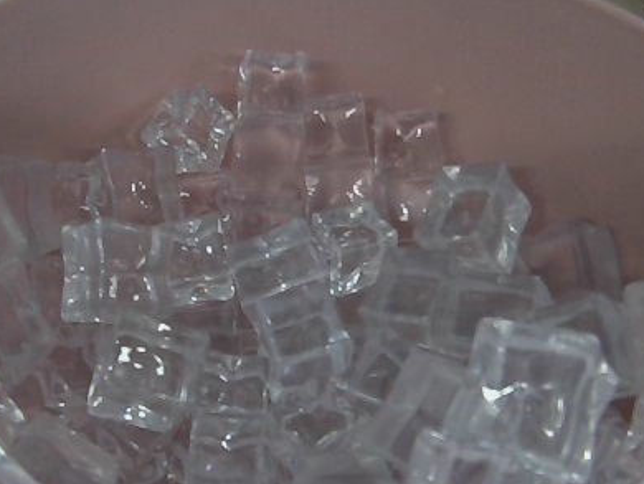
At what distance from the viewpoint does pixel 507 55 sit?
21.7 cm

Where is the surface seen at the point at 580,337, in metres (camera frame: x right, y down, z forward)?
(0.054, 0.020, 0.164)

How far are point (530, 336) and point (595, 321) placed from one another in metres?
0.027

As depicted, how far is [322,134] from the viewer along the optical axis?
225 mm

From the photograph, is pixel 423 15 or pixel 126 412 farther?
pixel 423 15

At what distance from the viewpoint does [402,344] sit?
0.191 m

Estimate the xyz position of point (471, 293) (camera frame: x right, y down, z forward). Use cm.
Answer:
(3.8, 1.3, 19.9)

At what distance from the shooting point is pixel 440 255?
0.207 metres

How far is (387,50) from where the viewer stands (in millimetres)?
226

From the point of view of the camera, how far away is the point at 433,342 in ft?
0.628

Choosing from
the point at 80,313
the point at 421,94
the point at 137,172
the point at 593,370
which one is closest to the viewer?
the point at 593,370

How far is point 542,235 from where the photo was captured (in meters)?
0.216

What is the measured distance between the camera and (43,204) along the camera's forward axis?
18.9cm

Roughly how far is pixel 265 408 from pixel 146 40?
10.7 centimetres

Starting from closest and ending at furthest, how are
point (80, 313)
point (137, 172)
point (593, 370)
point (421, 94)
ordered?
point (593, 370)
point (80, 313)
point (137, 172)
point (421, 94)

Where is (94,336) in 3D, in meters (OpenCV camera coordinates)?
(-0.057, 0.023, 0.187)

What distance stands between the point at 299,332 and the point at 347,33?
9.0 cm

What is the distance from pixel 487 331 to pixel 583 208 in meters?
0.069

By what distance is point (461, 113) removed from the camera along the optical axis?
228 millimetres

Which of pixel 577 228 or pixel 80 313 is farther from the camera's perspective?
pixel 577 228

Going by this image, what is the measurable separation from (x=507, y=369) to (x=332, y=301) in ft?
0.171

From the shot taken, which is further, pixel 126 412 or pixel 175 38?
pixel 175 38
